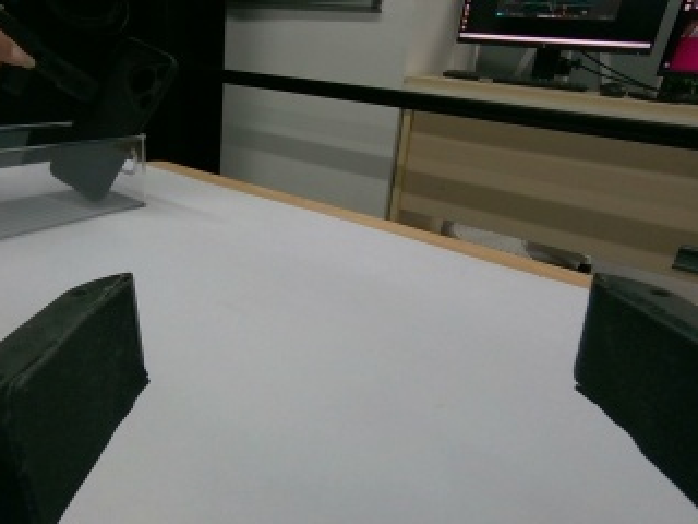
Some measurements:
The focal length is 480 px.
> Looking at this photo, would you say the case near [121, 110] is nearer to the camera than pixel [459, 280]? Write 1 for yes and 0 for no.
0
